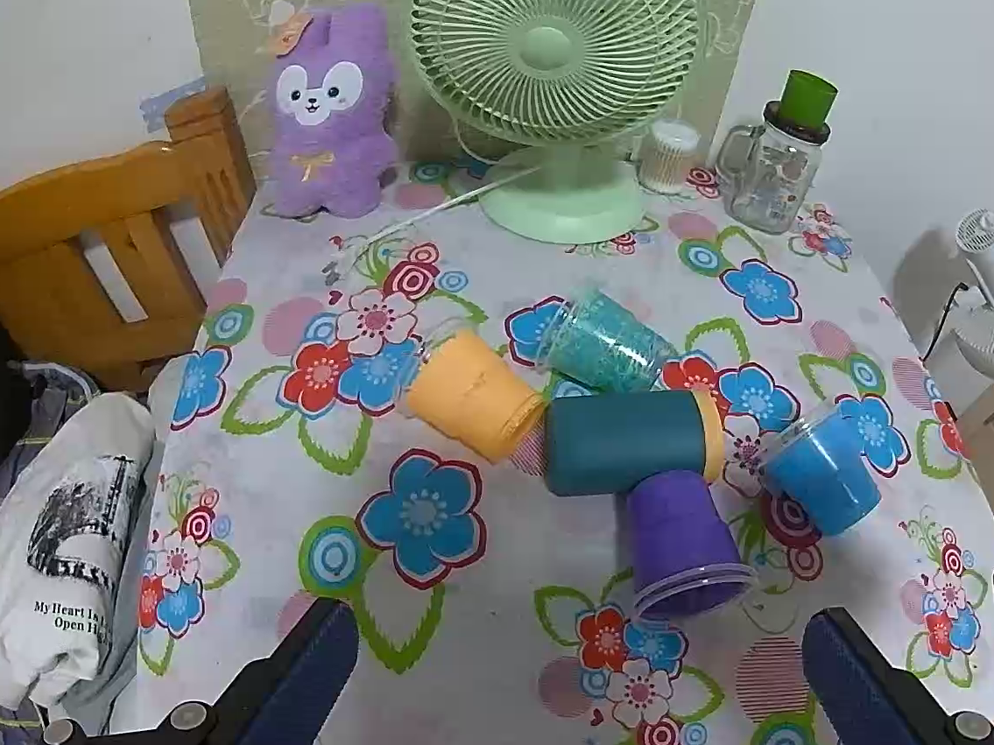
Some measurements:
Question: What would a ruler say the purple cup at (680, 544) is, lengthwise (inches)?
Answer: 4

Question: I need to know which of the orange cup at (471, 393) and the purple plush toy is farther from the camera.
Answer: purple plush toy

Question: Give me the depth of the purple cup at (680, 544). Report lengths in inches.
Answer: 11

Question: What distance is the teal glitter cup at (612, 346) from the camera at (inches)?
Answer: 14

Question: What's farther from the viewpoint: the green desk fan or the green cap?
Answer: green cap

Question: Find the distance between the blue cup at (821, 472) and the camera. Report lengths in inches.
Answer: 13

